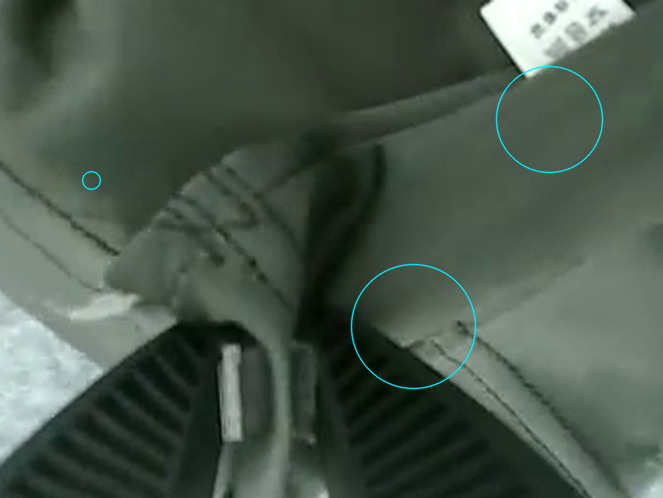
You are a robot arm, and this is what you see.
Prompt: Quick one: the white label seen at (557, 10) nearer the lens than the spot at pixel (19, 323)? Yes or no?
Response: yes

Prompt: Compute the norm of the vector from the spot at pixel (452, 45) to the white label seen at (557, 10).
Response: 17 millimetres

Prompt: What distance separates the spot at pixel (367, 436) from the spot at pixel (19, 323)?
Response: 99 millimetres

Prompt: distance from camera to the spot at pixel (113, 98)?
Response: 145 millimetres

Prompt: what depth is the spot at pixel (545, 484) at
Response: 94 millimetres

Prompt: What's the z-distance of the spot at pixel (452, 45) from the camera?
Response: 148 millimetres

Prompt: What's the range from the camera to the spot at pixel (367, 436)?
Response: 104 millimetres

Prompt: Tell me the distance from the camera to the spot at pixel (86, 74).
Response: 144 millimetres

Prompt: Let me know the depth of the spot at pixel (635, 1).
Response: 146 millimetres

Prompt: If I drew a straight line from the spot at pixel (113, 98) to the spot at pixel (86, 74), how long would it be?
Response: 6 millimetres

